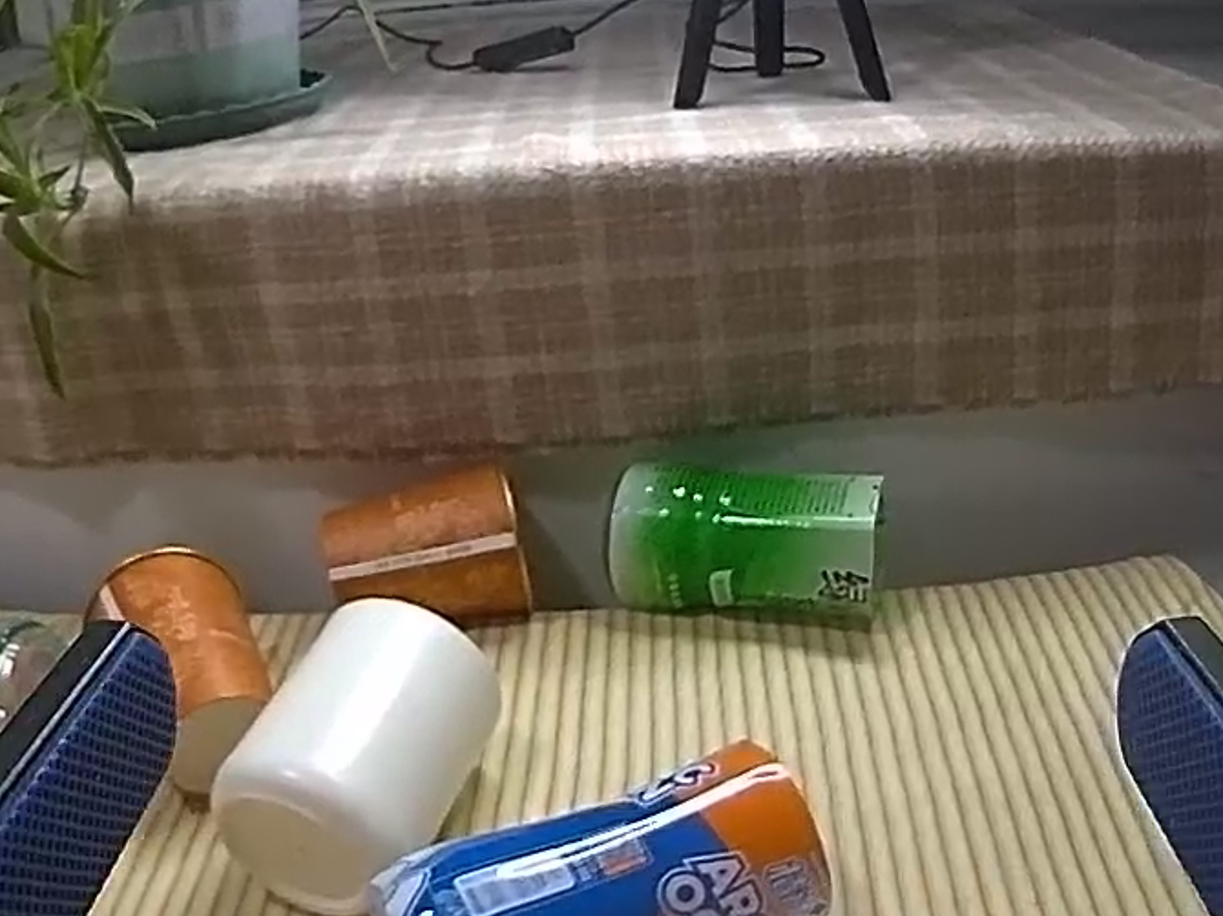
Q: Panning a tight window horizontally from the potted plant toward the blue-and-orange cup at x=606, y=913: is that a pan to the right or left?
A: right
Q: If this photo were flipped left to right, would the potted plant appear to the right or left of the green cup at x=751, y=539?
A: right
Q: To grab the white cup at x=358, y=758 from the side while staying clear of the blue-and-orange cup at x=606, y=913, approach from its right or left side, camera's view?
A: left
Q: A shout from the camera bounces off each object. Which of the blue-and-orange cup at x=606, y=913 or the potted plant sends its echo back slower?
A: the potted plant
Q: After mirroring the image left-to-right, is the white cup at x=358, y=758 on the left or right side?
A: right
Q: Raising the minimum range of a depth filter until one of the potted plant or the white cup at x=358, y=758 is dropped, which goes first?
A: the white cup
